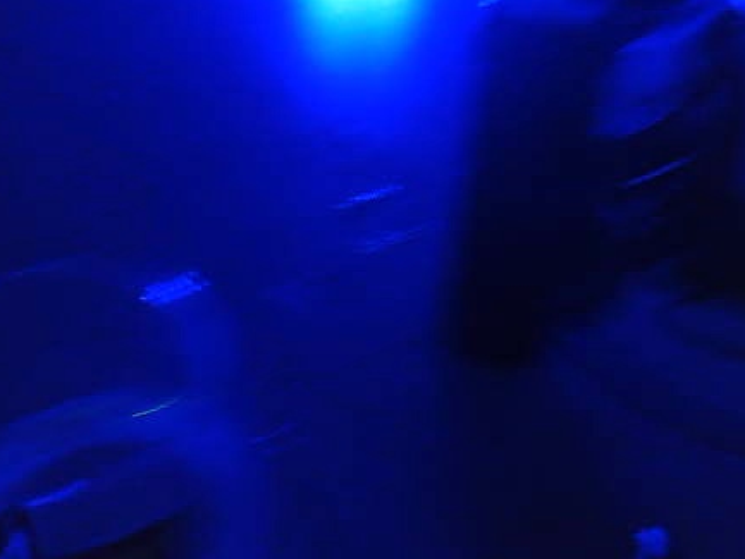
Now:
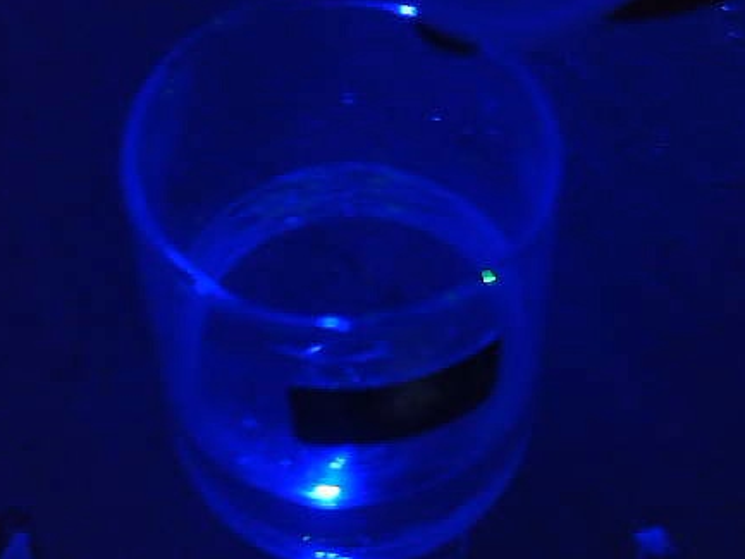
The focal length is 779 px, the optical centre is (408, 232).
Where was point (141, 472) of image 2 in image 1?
out of view
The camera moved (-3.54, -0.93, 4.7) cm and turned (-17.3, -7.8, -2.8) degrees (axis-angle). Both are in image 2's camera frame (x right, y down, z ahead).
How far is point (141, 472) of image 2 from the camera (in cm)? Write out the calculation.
In image 1: out of view, so can't triangulate
Estimated depth ≈ 30.0 cm
